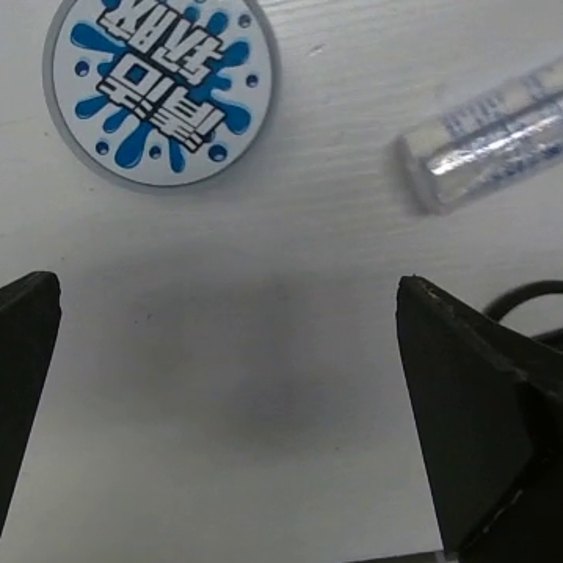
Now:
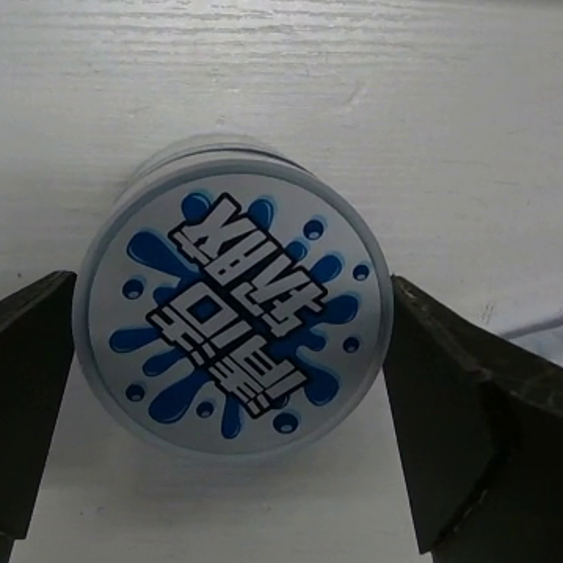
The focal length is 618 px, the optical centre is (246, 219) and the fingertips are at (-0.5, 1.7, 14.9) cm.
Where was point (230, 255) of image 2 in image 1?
[144, 28]
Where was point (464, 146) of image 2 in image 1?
out of view
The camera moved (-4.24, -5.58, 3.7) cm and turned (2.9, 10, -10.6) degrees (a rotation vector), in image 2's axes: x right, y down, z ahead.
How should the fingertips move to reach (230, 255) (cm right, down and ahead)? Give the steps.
Same point in image 1: (144, 28)
Lens distortion: small
Without the rotation = (144, 28) rotated by (-2.9, -10, 10.6) degrees = (68, 29)
Parallax in y = 29 − 255 = -226 px
Pixels from centre = 29 − 219 = -190 px
Depth = (focal length × move down − pixels from centre × move ahead) ÷ parallax = (618 × (-5.58) − (-190) × 3.7) ÷ (-226) = (-3448.44 − (-703)) ÷ (-226) = -2745.44 ÷ (-226) = 12.1 cm
Right of the camera = (x − centre x) × depth ÷ focal length = (230 − 246) × 12.1 ÷ 618 = -0.3 cm
Down from the camera = (y − centre y) × depth ÷ focal length = (255 − 219) × 12.1 ÷ 618 = 0.7 cm
Offset = (right, down, depth) − fingertips = (-0.3, 0.7, 12.1) − (-0.5, 1.7, 14.9) = (0.2, -1.0, -2.8) cm
Between the fingers? no
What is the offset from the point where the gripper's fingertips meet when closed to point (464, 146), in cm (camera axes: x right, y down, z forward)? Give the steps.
Same point in image 1: out of view, so can't triangulate
Estimated depth ≈ 19.0 cm
Right of the camera = (x − centre x) × depth ÷ focal length = (464 − 246) × 19.0 ÷ 618 = 6.7 cm
Down from the camera = (y − centre y) × depth ÷ focal length = (146 − 219) × 19.0 ÷ 618 = -2.2 cm
Offset = (right, down, depth) − fingertips = (6.7, -2.2, 19.0) − (-0.5, 1.7, 14.9) = (7.2, -3.9, 4.1) cm
Between the fingers? no
